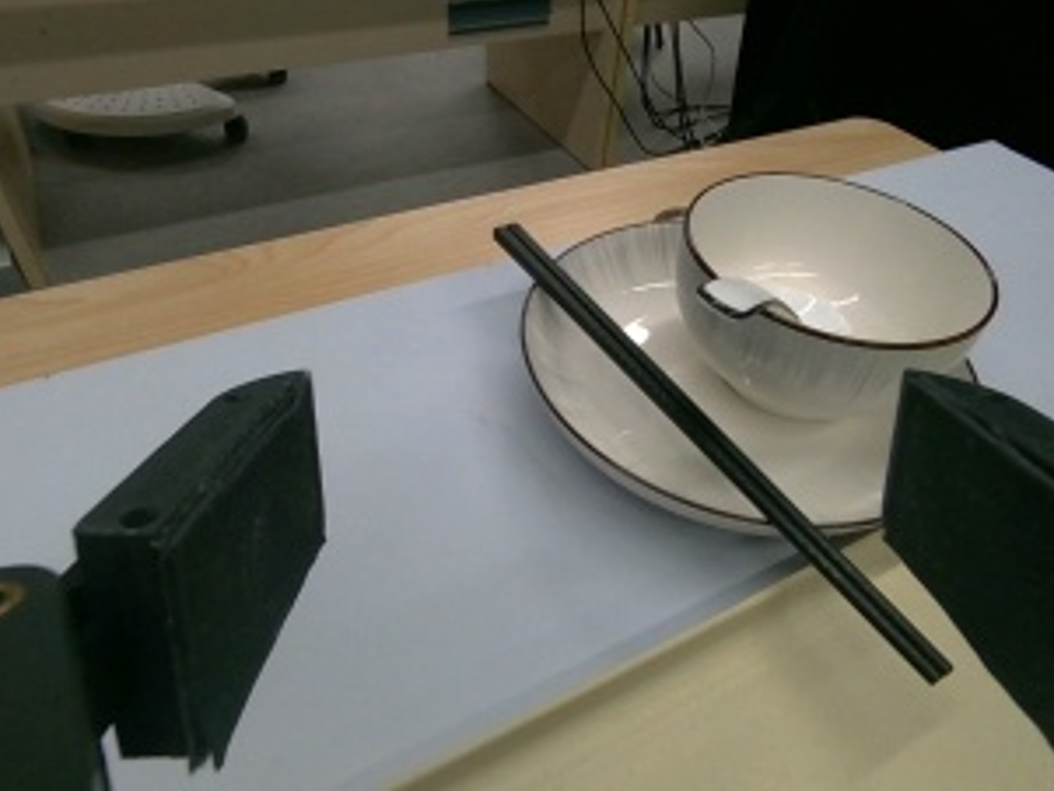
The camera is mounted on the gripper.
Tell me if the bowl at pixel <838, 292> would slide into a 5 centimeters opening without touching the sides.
no
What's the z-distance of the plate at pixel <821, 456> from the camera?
about 29.0 centimeters
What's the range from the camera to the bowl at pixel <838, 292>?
about 31.9 centimeters
